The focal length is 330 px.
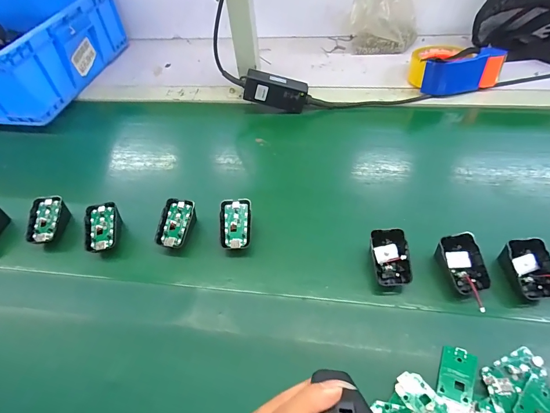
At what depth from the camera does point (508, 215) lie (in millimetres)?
462

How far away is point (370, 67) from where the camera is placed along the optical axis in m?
0.717

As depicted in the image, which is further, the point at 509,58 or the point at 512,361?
the point at 509,58

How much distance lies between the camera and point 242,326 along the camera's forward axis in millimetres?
385

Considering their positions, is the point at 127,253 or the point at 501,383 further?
the point at 127,253

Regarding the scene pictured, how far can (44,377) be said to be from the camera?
0.357 metres

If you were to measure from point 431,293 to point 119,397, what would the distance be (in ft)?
1.235

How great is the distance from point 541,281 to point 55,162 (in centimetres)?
90.3

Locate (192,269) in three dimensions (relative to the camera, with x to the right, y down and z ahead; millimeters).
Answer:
(-115, 88, 459)

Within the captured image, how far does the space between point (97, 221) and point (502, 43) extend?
2.843 ft

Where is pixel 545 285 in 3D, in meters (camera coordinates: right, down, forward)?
(0.313, 0.092, 0.380)

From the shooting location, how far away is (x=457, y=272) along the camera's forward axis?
1.310 feet

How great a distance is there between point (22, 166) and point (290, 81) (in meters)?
0.632

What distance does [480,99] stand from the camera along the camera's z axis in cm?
62.5

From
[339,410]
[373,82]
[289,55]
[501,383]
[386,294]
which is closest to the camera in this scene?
[339,410]

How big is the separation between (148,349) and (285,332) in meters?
0.156

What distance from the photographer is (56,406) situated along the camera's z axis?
342mm

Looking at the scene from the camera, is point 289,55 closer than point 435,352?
No

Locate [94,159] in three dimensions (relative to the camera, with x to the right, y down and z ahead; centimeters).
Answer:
(-42.3, -11.1, 76.9)

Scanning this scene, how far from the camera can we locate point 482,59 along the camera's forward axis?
0.589 m

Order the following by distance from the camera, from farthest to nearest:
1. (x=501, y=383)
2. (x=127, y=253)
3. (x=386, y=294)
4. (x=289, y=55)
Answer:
(x=289, y=55), (x=127, y=253), (x=386, y=294), (x=501, y=383)

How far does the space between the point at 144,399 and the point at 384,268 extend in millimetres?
310

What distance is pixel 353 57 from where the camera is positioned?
76.3 centimetres
